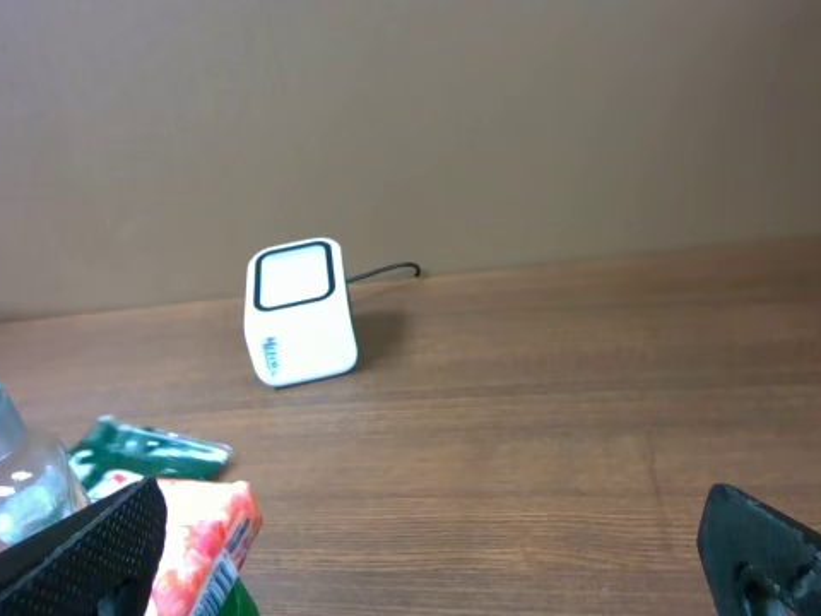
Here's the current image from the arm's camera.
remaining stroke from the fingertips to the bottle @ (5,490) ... 3.4 in
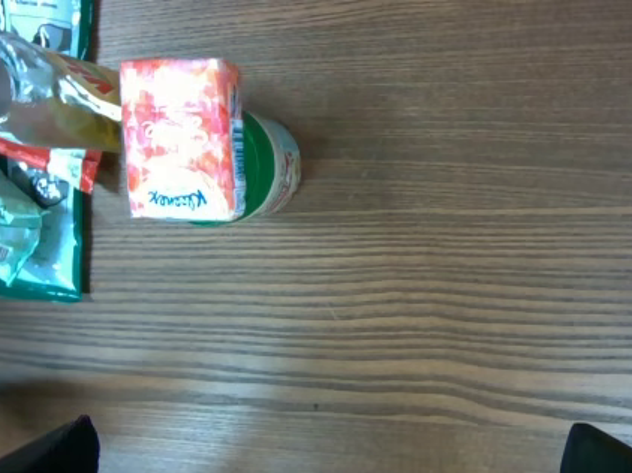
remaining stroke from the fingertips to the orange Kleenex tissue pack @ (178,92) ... 6.4 in
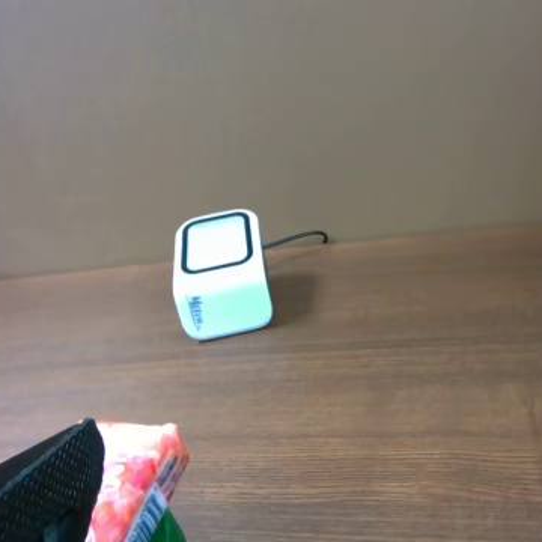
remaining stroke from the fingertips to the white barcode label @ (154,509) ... 2.5 in
